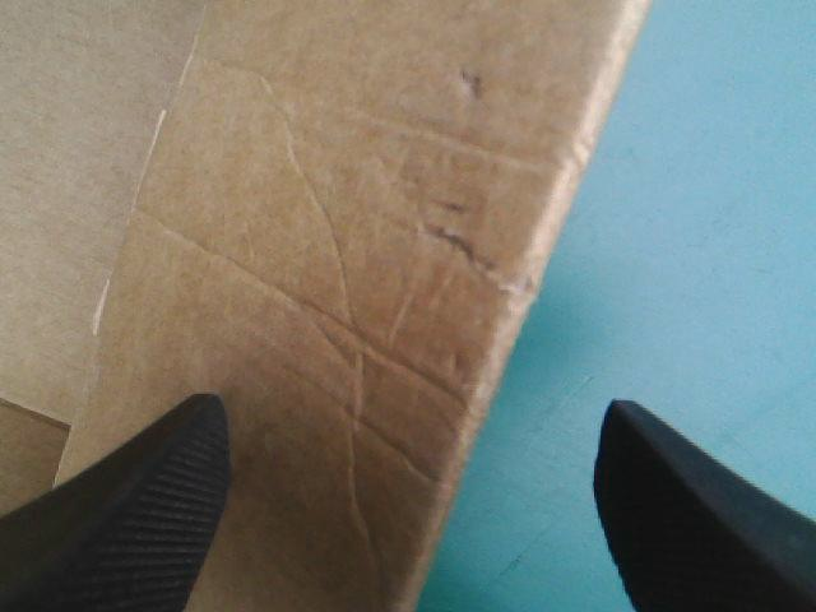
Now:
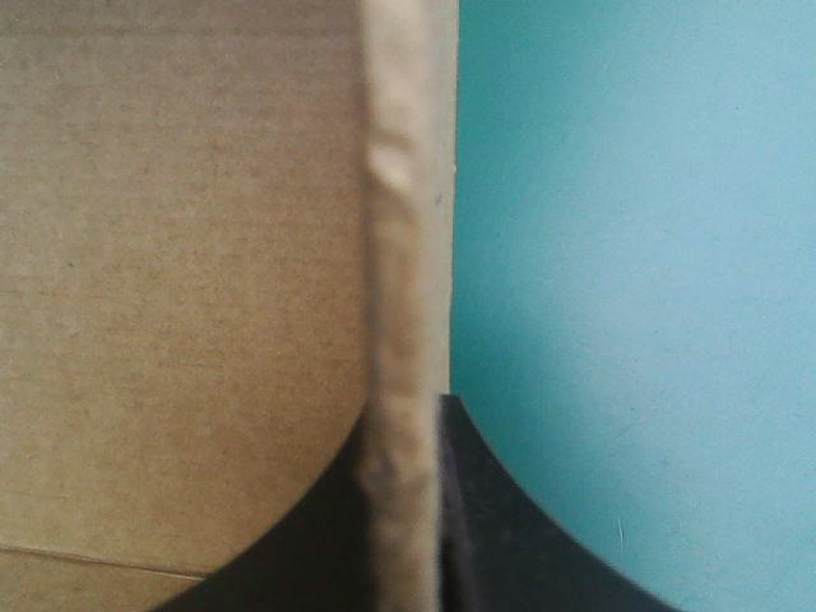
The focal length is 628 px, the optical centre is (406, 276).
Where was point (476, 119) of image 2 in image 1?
out of view
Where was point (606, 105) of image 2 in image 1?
out of view
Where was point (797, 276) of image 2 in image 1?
[803, 50]
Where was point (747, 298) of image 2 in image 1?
[718, 80]
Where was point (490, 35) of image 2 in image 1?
out of view
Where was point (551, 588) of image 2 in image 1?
on the gripper
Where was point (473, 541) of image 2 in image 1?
on the gripper
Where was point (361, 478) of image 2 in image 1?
on the gripper
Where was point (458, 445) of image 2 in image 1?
on the gripper
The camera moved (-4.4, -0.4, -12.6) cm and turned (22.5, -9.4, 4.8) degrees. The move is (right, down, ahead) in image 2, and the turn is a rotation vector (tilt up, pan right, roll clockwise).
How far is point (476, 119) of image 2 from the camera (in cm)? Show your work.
Same point in image 1: out of view, so can't triangulate
Depth by eye ≈ 36.9 cm
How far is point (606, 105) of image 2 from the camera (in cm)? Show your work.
Same point in image 1: out of view, so can't triangulate
Depth by eye ≈ 34.9 cm
